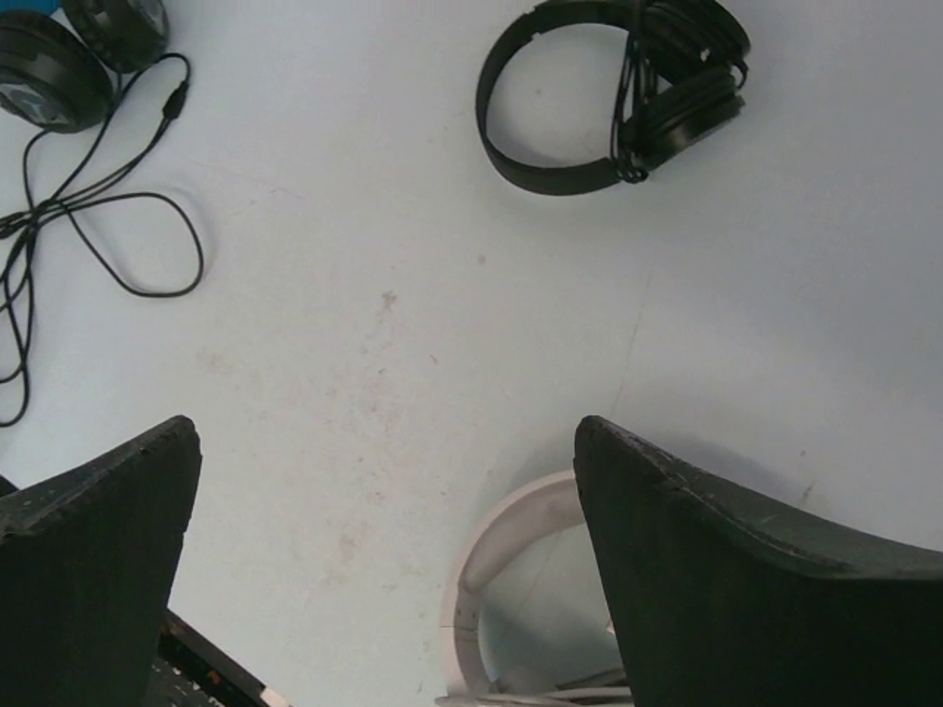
> Which direction, left or right in the image, do you nudge the small black headphones at (687, 44) to move it nearer the white headphones at (540, 511)?
left
> Suppose the small black headphones at (687, 44) is centered in the frame; which way should the camera turn to center the white headphones at (540, 511) instead, right or left?
left
> Starting a slow downward pan at the top of the picture, which would a viewer see before the other: the white headphones at (540, 511) or the small black headphones at (687, 44)?
the small black headphones
